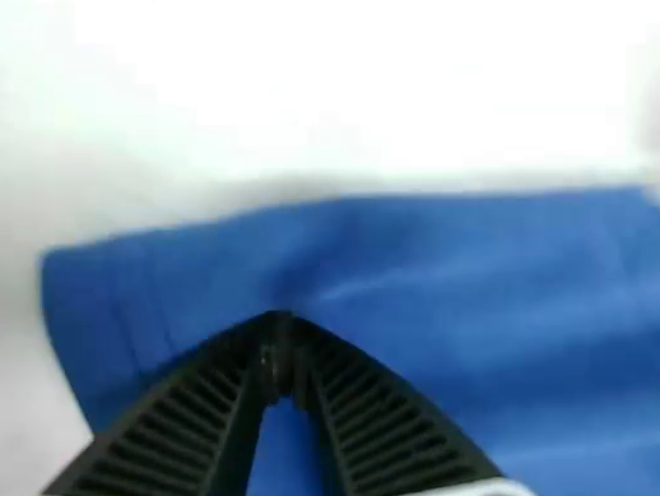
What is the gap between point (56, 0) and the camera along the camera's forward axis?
0.105 meters

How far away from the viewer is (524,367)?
0.136 metres

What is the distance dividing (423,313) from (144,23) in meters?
0.082

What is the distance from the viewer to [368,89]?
112mm

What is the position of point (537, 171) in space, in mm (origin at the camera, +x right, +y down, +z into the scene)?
(42, -16, 119)

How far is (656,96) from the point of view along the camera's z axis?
114 millimetres

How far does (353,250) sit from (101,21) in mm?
66

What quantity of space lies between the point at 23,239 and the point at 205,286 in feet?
0.132

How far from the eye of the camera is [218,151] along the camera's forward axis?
0.380 ft

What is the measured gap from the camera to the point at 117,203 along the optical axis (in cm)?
11.9

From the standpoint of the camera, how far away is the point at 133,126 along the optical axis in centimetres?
11.4

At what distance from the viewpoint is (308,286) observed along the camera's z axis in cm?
12.4

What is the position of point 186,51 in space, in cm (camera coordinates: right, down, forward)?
(-2.7, -3.7, 10.9)

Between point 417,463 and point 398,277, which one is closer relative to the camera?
point 417,463

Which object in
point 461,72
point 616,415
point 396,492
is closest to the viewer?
point 396,492

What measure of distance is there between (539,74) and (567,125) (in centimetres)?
1.2

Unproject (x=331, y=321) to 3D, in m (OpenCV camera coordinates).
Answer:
(0.000, 0.016, 0.128)

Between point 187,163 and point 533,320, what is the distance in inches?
3.28

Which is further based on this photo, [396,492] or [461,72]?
[461,72]

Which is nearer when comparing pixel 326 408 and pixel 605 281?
pixel 326 408

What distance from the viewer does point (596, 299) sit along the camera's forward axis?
13.0 centimetres

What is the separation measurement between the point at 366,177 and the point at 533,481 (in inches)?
3.58

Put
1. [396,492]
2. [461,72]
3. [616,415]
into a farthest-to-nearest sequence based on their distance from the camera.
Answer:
1. [616,415]
2. [461,72]
3. [396,492]
